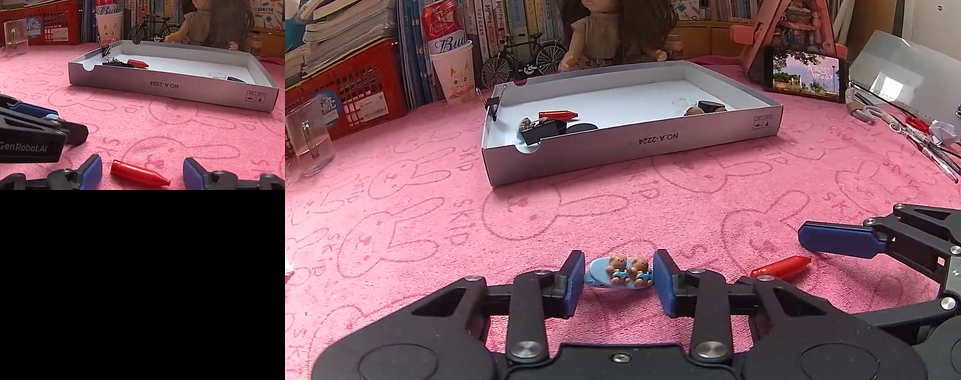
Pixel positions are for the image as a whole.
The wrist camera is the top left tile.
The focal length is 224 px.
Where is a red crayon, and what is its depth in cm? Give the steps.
Location: (139, 173)
Opposite edges: (111, 167), (170, 184)
Span in pixels = √((170 − 111)² + (184 − 167)²) = 61 px
Physical span ≈ 4.6 cm
Distance = focal length × physical span ÷ span in pixels = 224 × 4.6 ÷ 61 = 16.9 cm
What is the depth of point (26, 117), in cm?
12.8
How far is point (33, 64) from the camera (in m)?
0.46
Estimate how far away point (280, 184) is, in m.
0.07
